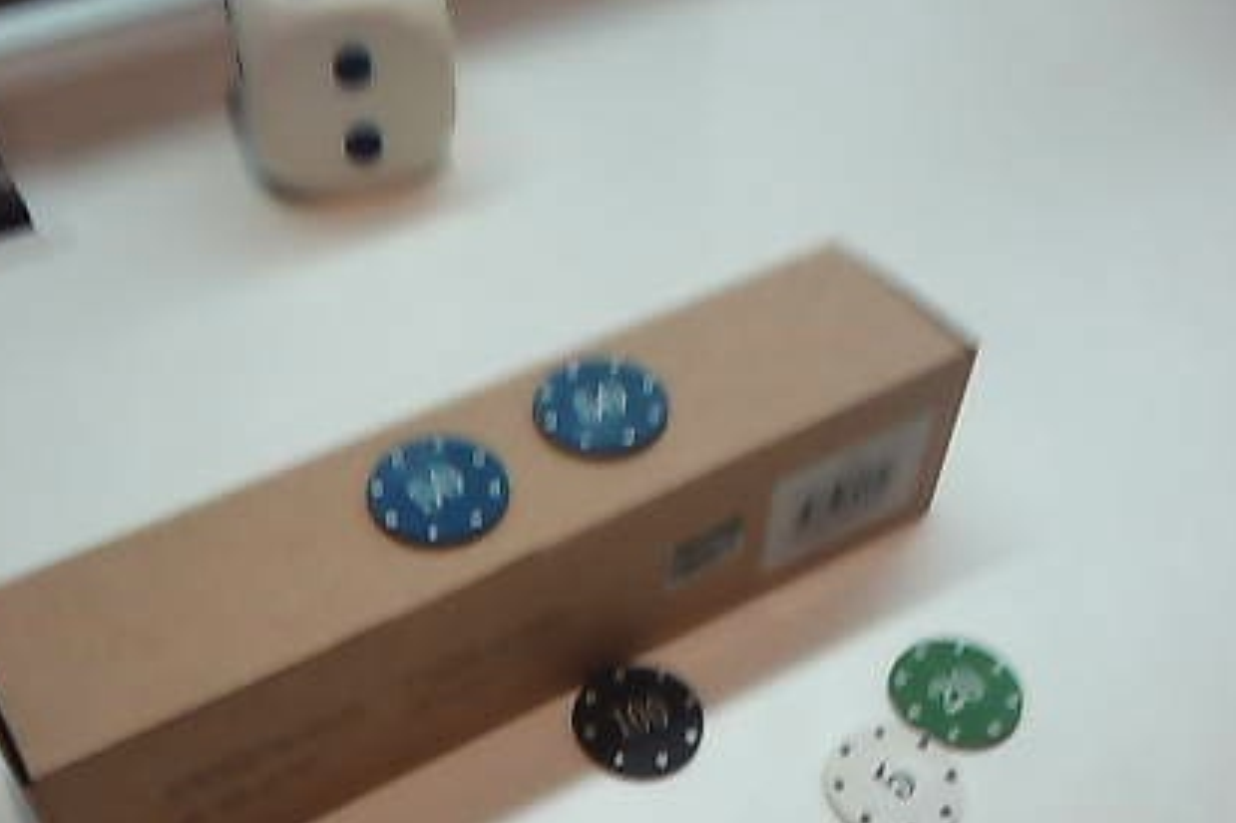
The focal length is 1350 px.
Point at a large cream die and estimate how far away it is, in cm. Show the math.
Pixel: (330, 49)
Endpoints: (233, 57), (454, 38)
Span in the image = sqrt((454 - 233)^2 + (57 - 38)^2) = 222 px
True span ≈ 8.5 cm
Distance from the camera = focal length * true span / span in the image = 1350 * 8.5 / 222 = 51.7 cm
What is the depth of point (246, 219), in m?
0.56
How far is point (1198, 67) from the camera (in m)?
0.62
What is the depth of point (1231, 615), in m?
0.42
